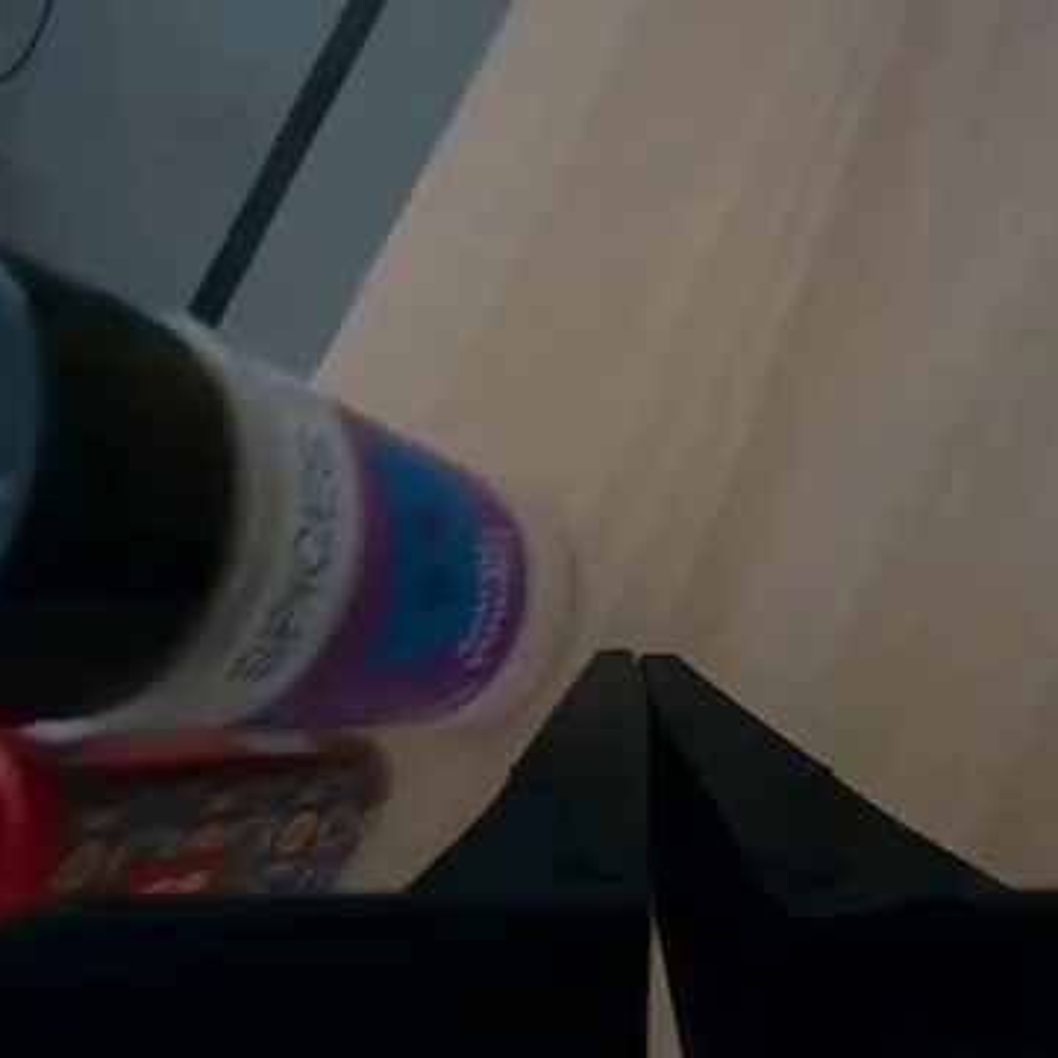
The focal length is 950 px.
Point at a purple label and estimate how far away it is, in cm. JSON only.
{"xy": [424, 636], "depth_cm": 12.3}
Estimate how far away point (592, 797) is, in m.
0.071
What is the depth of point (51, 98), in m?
1.723
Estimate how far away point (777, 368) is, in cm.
16.3
